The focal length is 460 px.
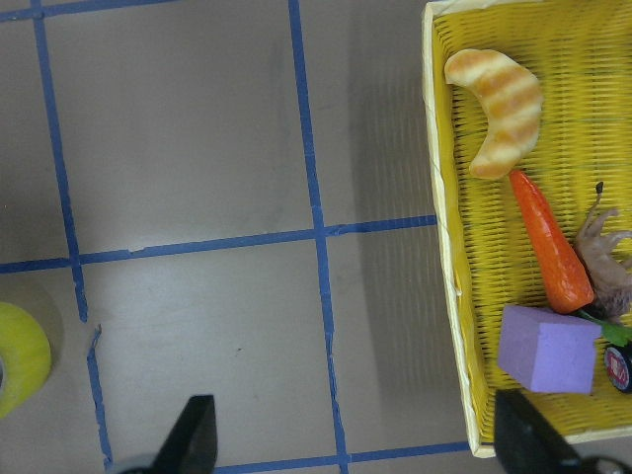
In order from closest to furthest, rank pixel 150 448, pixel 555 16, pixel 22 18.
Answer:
pixel 555 16
pixel 22 18
pixel 150 448

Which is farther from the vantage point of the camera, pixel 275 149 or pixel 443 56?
pixel 275 149

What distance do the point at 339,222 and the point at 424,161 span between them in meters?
0.100

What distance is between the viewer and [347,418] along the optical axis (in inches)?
18.49

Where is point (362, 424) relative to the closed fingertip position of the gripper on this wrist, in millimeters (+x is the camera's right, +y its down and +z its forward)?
(35, 133, 310)

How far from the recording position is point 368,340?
46.0 centimetres

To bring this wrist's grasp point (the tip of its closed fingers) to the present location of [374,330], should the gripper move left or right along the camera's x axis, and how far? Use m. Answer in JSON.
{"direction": "right", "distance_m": 0.045}

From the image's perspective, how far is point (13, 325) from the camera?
431 millimetres

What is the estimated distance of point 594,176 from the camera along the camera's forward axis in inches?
17.07

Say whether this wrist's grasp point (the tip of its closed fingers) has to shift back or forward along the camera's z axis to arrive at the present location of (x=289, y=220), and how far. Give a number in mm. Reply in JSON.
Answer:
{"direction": "forward", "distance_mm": 288}

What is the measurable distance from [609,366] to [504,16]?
1.117 ft

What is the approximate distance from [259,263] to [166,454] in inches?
13.49

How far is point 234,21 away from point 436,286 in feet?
1.047

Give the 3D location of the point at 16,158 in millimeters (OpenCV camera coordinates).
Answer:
(-293, -78, 444)

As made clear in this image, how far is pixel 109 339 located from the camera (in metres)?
0.464

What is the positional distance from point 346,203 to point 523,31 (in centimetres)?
21.9

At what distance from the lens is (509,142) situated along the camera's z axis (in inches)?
15.74

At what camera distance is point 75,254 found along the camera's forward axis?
454 mm

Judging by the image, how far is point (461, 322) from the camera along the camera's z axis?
389mm

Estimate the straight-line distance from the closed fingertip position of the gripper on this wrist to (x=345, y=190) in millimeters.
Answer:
303

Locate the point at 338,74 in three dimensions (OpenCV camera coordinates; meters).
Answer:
(0.020, -0.154, 0.432)

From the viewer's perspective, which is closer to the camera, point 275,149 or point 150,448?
point 275,149

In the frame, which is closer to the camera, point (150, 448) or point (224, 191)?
point (224, 191)

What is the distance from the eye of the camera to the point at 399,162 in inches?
17.35

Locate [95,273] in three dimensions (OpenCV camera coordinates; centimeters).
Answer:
(-22.1, 3.5, 45.6)

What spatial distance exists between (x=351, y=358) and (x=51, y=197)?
0.336 metres

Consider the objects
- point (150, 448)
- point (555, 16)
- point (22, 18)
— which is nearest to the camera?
point (555, 16)
